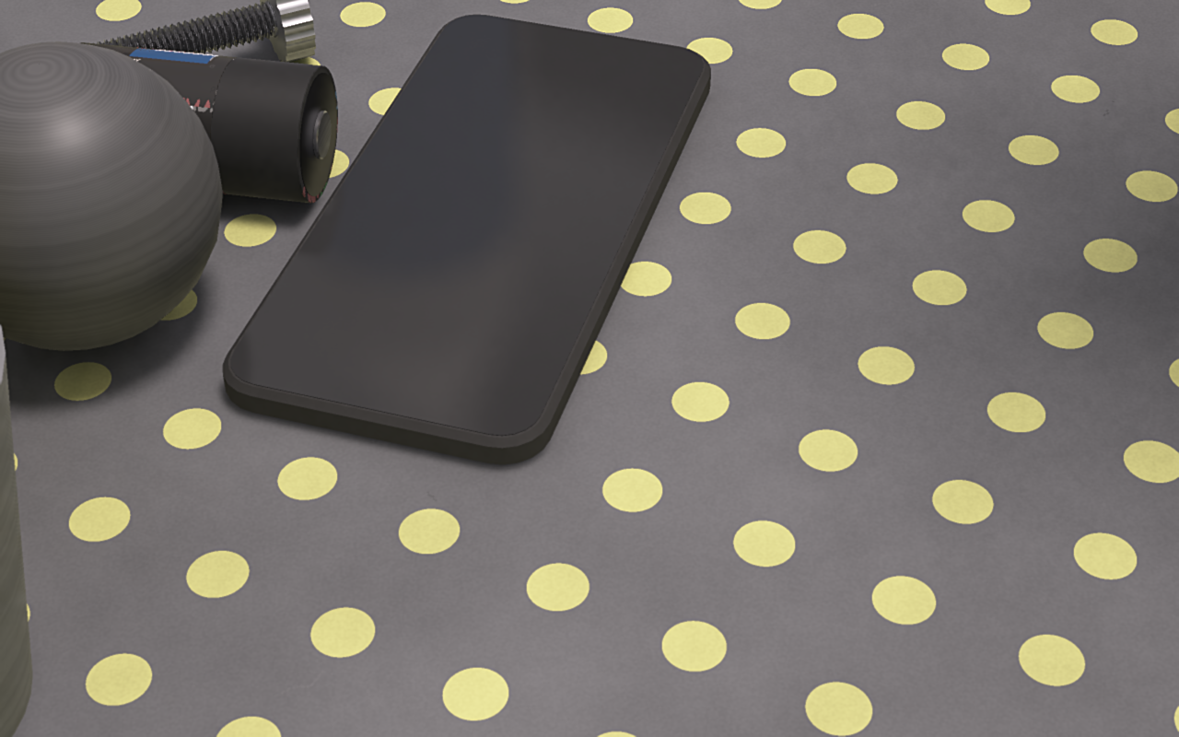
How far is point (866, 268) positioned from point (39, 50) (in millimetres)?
191

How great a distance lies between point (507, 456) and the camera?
0.415 m

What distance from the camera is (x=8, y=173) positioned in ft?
1.313

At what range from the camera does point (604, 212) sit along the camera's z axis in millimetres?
468

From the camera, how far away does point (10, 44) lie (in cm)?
53.8

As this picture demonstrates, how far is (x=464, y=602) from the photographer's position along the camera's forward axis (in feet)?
1.284

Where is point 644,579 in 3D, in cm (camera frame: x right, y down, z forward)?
(1.1, 4.2, 39.5)

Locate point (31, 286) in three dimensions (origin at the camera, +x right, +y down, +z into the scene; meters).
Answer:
(-0.114, -0.017, 0.407)

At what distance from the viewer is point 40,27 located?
1.785 ft

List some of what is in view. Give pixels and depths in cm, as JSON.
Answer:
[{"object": "bolt", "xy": [236, 29], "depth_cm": 51.8}, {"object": "ball", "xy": [98, 196], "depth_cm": 40.3}]

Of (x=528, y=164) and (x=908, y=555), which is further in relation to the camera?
(x=528, y=164)

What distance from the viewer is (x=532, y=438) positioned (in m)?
0.415

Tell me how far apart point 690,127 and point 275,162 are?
0.346 feet

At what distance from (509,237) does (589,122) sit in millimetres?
49

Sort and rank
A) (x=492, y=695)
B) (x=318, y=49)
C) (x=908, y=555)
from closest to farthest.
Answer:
(x=492, y=695)
(x=908, y=555)
(x=318, y=49)

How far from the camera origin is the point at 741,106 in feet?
1.684

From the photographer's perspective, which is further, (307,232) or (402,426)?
(307,232)

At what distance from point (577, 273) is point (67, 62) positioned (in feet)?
0.394
